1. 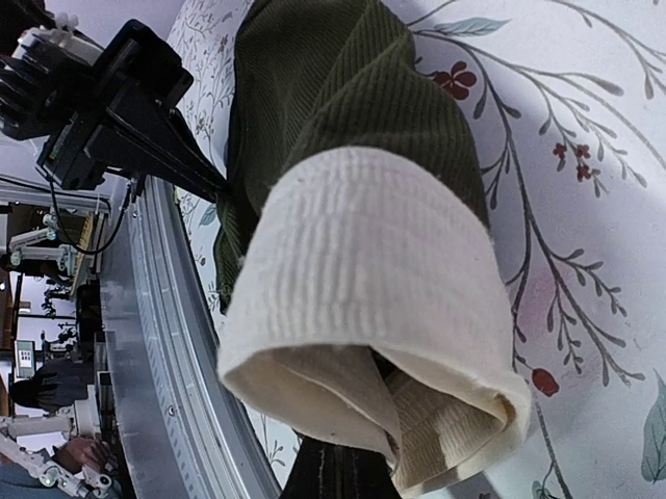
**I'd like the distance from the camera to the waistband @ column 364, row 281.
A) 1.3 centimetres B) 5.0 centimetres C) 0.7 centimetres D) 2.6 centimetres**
B

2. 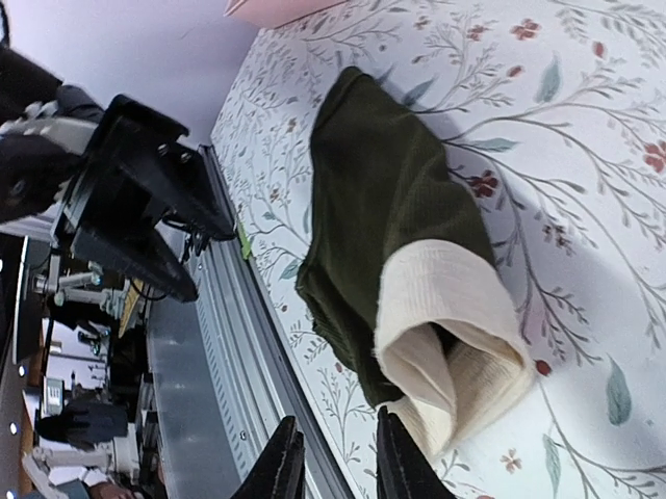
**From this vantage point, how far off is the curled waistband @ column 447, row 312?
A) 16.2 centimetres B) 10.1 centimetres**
B

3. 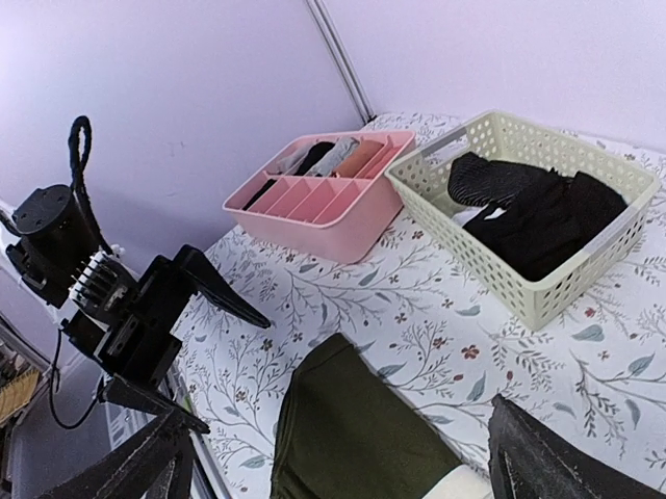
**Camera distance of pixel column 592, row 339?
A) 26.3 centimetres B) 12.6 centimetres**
A

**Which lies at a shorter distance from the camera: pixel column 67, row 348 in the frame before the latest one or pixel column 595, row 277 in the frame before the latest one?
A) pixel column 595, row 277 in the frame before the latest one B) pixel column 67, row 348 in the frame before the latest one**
A

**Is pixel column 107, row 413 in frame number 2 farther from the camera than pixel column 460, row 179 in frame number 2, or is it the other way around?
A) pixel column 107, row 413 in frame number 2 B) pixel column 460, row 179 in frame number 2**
A

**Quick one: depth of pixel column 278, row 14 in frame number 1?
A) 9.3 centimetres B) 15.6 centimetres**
B

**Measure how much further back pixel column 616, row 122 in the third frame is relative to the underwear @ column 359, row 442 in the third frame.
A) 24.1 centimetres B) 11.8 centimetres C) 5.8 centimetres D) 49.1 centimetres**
B

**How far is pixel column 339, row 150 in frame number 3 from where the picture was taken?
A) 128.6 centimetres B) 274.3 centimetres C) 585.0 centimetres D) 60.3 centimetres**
D

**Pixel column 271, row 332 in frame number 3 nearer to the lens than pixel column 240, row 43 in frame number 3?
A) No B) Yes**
B

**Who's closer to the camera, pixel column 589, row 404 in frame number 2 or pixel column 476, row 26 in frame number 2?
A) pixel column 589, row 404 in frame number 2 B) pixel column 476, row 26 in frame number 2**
A

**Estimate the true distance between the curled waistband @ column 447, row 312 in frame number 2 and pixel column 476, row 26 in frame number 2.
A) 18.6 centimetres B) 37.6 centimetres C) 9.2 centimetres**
A

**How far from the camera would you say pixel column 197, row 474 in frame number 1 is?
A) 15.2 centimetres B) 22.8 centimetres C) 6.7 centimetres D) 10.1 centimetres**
B

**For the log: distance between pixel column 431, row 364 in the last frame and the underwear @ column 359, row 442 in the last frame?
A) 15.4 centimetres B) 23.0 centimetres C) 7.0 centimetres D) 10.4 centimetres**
D

